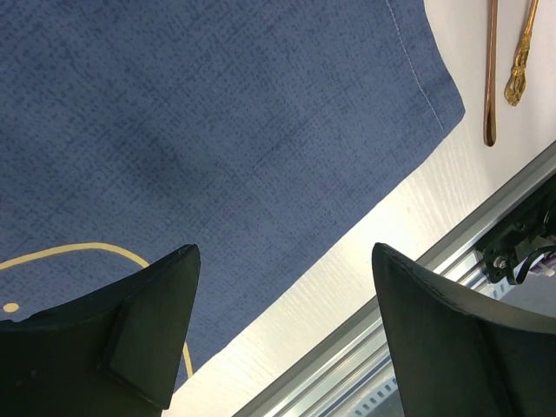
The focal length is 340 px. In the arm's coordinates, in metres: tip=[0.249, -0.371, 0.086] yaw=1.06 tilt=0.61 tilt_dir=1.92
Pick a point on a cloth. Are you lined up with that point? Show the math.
Cloth: pixel (240, 129)
Spot straight below the gripper: (240, 200)
Gap right in the picture ≈ 0.002 m
Gap up in the picture ≈ 0.042 m
Picture right, in the arm's axes = (cos(yaw), sin(yaw)) = (cos(1.06), sin(1.06)) = (0.489, 0.872)
Picture up, in the arm's axes = (-sin(yaw), cos(yaw)) = (-0.872, 0.489)
Move = gap right * picture right + gap up * picture up = 0.002 * (0.489, 0.872) + 0.042 * (-0.872, 0.489) = (-0.036, 0.022) m
Goal = tip + move = (0.249, -0.371) + (-0.036, 0.022) = (0.213, -0.349) m
Length of the move = sqrt((-0.036)^2 + 0.022^2) = 0.042 m
Lined up (within 0.02 m)? 0.042 >= 0.02, so no
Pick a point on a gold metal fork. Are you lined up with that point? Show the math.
Gold metal fork: pixel (516, 84)
Spot straight below the gripper: (240, 200)
Gap right in the picture ≈ 0.226 m
Gap up in the picture ≈ 0.057 m
Picture right, in the arm's axes = (cos(yaw), sin(yaw)) = (cos(1.06), sin(1.06)) = (0.489, 0.872)
Picture up, in the arm's axes = (-sin(yaw), cos(yaw)) = (-0.872, 0.489)
Move = gap right * picture right + gap up * picture up = 0.226 * (0.489, 0.872) + 0.057 * (-0.872, 0.489) = (0.061, 0.225) m
Goal = tip + move = (0.249, -0.371) + (0.061, 0.225) = (0.310, -0.146) m
Length of the move = sqrt(0.061^2 + 0.225^2) = 0.233 m
Lined up (within 0.02 m)? 0.233 >= 0.02, so no
